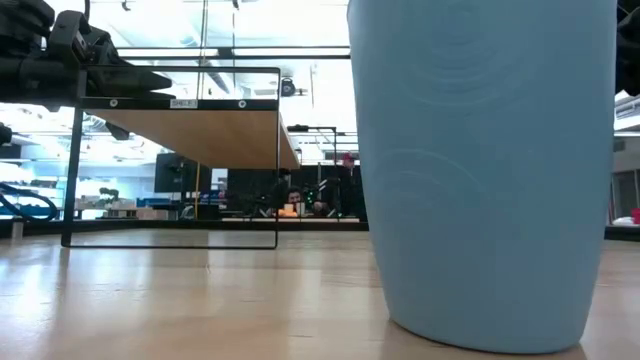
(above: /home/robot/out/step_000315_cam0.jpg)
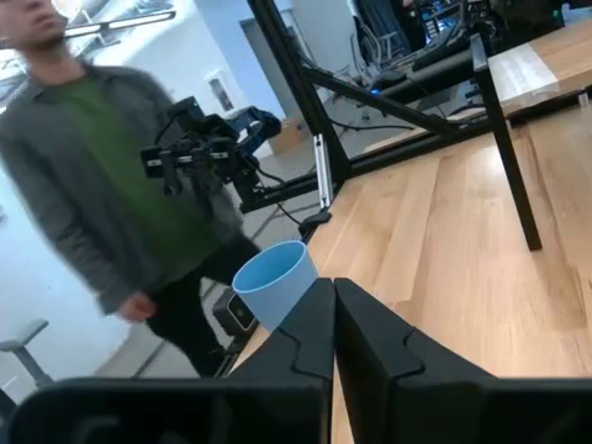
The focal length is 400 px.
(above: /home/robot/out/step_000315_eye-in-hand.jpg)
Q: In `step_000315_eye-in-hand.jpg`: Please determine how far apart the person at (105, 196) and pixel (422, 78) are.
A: Looks like 849 mm.
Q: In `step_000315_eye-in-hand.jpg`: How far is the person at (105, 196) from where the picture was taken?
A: It's about 751 mm away.
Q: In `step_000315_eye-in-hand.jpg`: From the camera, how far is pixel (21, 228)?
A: Somewhere near 2162 mm.
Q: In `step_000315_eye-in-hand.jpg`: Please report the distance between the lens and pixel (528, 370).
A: Around 267 mm.
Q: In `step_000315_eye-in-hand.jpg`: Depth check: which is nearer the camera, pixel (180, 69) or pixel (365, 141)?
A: Pixel (365, 141) sits closer.
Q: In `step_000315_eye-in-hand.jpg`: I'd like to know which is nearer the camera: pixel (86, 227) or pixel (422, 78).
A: Pixel (86, 227) sits closer.
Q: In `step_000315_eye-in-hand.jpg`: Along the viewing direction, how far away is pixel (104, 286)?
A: Approximately 768 mm.
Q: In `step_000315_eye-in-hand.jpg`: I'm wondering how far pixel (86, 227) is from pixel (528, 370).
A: Best guess: 749 mm.
